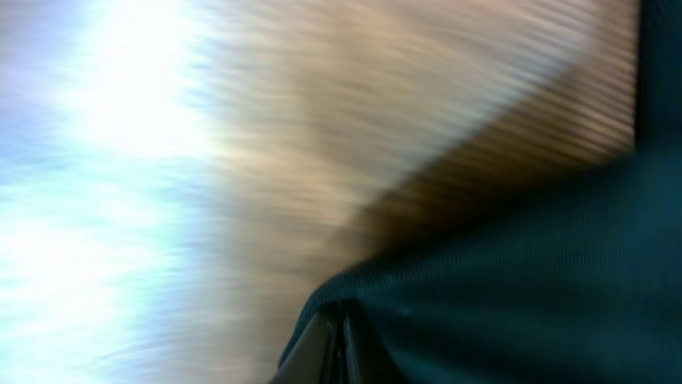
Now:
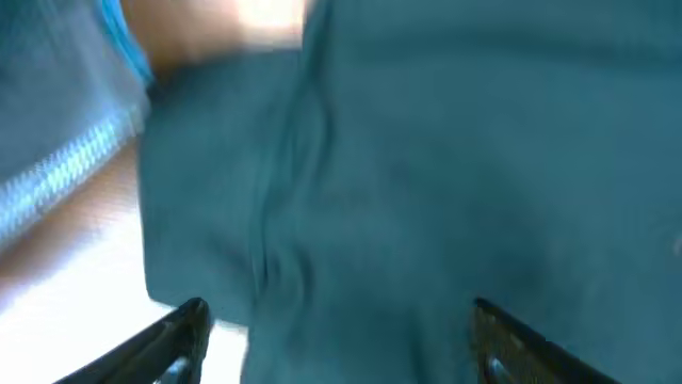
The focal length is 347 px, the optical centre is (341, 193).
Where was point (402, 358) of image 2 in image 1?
out of view
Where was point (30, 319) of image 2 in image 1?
out of view
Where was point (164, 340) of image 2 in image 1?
on the gripper
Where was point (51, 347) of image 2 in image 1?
out of view
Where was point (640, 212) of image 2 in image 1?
out of view
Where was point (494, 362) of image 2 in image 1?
on the gripper
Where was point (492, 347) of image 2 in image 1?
on the gripper
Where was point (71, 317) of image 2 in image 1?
out of view
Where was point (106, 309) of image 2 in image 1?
out of view
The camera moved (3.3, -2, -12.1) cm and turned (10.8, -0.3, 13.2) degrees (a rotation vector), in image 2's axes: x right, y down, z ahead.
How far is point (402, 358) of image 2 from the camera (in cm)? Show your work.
Same point in image 1: out of view, so can't triangulate
Estimated depth ≈ 22.5 cm
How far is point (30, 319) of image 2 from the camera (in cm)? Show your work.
Same point in image 1: out of view, so can't triangulate
Estimated depth ≈ 18.5 cm
